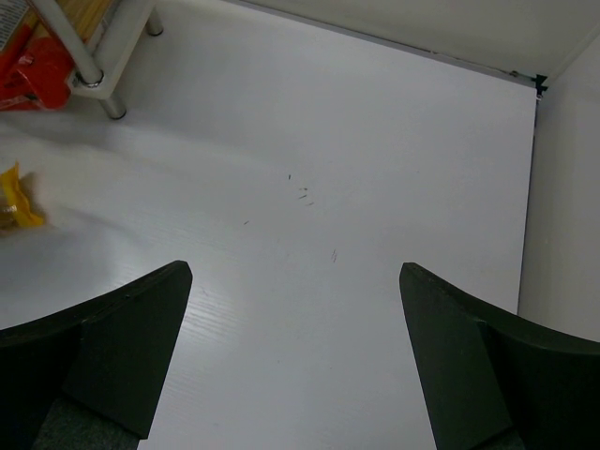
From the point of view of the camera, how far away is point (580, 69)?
20.70 inches

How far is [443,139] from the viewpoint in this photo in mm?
541

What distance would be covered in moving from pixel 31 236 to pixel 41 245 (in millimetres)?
18

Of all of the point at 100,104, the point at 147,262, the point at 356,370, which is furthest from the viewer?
the point at 100,104

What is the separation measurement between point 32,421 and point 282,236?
1.306ft

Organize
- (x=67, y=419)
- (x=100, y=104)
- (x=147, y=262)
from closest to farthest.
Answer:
1. (x=67, y=419)
2. (x=147, y=262)
3. (x=100, y=104)

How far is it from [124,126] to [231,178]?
17.2cm

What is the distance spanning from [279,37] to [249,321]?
0.447 meters

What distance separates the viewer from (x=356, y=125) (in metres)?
0.538

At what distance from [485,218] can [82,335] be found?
507mm

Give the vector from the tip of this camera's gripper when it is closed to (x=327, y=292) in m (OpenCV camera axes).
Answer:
(0.029, 0.065, 0.297)

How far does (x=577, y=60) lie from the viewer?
542 mm

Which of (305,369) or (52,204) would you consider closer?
(305,369)

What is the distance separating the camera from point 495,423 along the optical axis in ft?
0.233

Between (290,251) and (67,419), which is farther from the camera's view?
(290,251)

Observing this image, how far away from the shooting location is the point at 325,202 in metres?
0.489

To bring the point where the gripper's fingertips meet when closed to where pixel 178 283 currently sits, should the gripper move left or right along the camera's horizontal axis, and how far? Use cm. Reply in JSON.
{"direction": "left", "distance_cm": 4.4}

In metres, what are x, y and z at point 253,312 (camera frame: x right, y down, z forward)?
(-0.064, 0.106, 0.431)

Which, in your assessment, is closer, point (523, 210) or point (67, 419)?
point (67, 419)

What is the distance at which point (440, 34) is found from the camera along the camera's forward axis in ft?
1.924

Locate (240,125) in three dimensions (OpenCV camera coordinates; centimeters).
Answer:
(-9.7, -13.9, 52.4)

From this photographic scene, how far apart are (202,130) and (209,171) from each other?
0.215 feet

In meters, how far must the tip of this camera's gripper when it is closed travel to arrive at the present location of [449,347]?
0.070

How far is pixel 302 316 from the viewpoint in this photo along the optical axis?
433 mm

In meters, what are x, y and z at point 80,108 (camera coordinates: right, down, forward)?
(-0.322, -0.161, 0.514)

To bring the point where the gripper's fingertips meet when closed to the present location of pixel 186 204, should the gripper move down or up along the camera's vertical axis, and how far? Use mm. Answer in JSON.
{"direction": "up", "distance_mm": 42}

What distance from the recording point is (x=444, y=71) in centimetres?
59.0
